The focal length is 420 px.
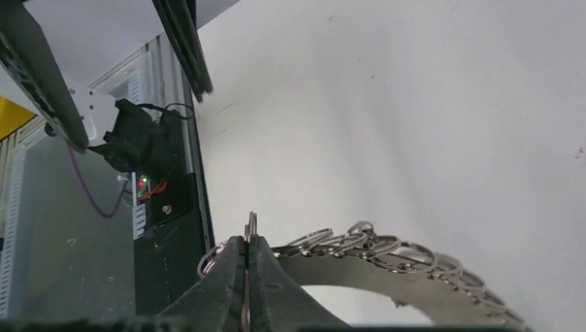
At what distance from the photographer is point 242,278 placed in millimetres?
104

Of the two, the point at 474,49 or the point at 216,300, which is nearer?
the point at 216,300

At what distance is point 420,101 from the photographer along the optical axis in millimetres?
507

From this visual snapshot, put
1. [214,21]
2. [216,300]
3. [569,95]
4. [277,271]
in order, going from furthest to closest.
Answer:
[214,21] → [569,95] → [277,271] → [216,300]

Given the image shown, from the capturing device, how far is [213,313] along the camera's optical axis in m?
0.078

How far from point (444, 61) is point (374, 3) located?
0.148 meters

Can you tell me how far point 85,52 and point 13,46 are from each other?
0.787 meters

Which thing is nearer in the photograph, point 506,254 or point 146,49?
point 506,254

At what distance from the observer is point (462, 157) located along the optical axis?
45.9 centimetres

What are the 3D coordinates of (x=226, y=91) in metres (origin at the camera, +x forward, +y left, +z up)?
(0.669, 0.107, 0.117)

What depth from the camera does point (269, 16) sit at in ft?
2.272

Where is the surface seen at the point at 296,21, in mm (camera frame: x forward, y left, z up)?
(656, -3, 218)

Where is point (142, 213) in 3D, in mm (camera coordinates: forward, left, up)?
(646, 242, -75)

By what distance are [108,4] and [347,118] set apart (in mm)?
513

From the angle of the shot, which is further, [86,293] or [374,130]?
[86,293]

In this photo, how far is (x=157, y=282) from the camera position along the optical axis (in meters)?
0.576

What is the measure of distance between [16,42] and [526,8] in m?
0.516

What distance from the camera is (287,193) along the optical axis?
538 mm

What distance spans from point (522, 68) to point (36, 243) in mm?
827

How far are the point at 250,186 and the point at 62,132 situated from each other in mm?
430

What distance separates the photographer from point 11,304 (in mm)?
718

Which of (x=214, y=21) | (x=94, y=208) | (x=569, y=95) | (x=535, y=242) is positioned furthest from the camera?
(x=214, y=21)

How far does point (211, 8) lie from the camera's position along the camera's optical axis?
786 mm
